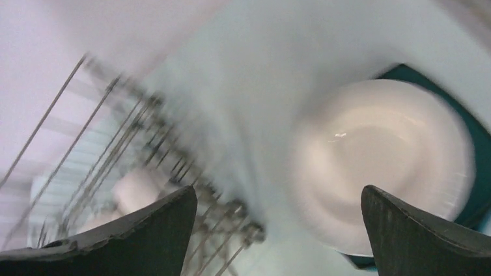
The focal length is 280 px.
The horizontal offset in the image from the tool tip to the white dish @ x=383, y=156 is 11.4 cm right.
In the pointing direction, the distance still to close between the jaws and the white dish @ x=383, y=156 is 11.0 cm.
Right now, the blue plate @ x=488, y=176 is 20.9 cm from the gripper tips.
